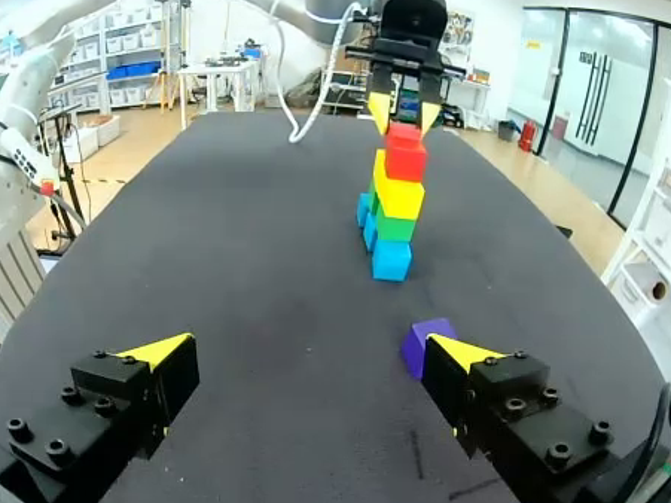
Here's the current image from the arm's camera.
A gripper closing on the blue cube located at (393, 255) needs an opening of about 3.6 centimetres.
Measured from the camera, the closer of the purple cube located at (412, 347) and the blue cube located at (393, 255) is the purple cube.
